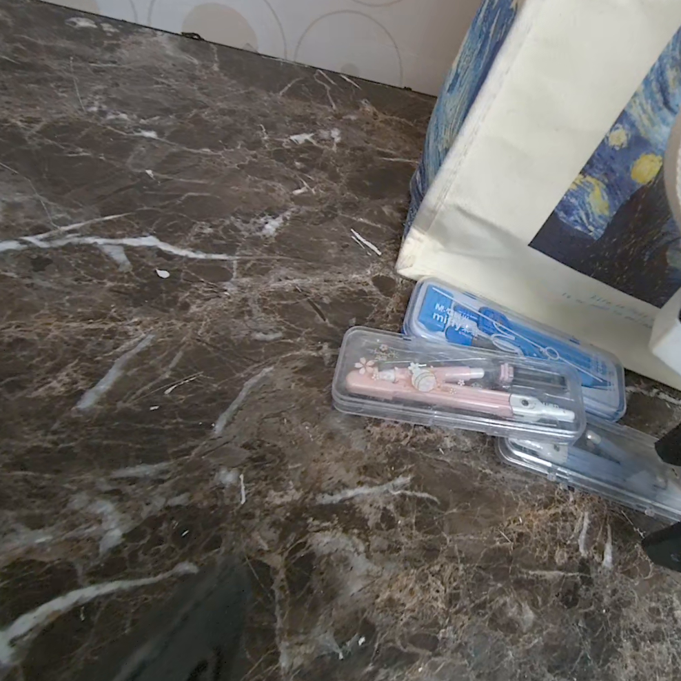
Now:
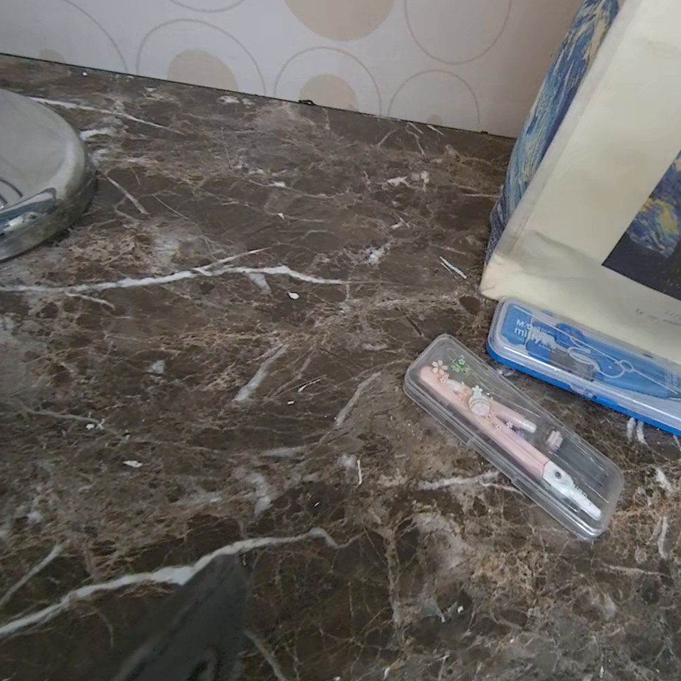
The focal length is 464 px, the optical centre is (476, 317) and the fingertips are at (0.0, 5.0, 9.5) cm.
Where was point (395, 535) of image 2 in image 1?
[285, 562]
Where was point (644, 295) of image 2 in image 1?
[572, 278]
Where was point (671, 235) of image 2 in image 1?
[601, 216]
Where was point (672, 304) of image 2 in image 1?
[600, 288]
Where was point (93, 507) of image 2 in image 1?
out of view
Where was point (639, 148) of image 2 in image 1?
[570, 116]
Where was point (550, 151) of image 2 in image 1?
[472, 114]
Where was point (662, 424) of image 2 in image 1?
[588, 411]
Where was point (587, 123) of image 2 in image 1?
[513, 83]
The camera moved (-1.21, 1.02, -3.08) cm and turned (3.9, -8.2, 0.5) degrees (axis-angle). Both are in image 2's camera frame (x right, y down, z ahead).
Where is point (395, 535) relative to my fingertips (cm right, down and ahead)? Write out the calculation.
Match in image 1: (285, 562)
Lens distortion: small
Corrected for the turn = (285, 562) rotated by (-3.9, 8.2, -0.5) degrees = (355, 592)
Disparity in y = 592 - 535 = 57 px
Pixels from centre = 592 - 317 = 275 px
Depth = (focal length * move down - pixels from centre * move ahead) / disparity = (464 * 1.02 - 275 * (-3.08)) / 57 = (473.28 - (-847)) / 57 = 1320.28 / 57 = 23.2 cm
Right of the camera: about -4.0 cm
Down from the camera: about 10.2 cm
From the fingertips = (right, down, depth) - fingertips = (-4.0, 10.2, 23.2) - (0.0, 5.0, 9.5) = (-4.0, 5.2, 13.7) cm
Would the fingertips close on that exact spot? no
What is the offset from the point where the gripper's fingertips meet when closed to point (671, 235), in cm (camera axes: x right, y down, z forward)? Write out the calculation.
Match in image 1: (601, 216)
Lens distortion: small
Corrected for the turn = (601, 216) rotated by (-3.9, 8.2, -0.5) degrees = (673, 243)
Disparity in y = 243 - 235 = 8 px, too small to triangulate
Depth by eye: about 28.4 cm
Right of the camera: about 12.0 cm
Down from the camera: about -4.7 cm
From the fingertips = (right, down, depth) - fingertips = (12.0, -4.7, 28.4) - (0.0, 5.0, 9.5) = (12.0, -9.7, 18.9) cm
Would the fingertips close on that exact spot? no
